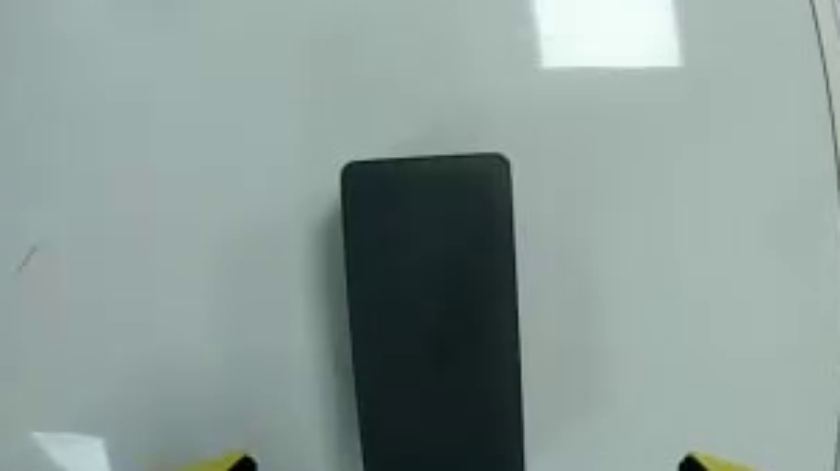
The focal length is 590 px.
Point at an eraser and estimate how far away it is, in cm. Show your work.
Position in the image: (436, 317)
Edge pixels: (351, 348), (520, 339)
Apparent size = sqrt((520 - 351)^2 + (348 - 339)^2) = 169 px
Actual size ≈ 4.6 cm
Depth = focal length * actual size / apparent size = 590 * 4.6 / 169 = 16.1 cm
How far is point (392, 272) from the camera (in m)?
0.156
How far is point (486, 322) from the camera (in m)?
0.158
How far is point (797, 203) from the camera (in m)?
0.202
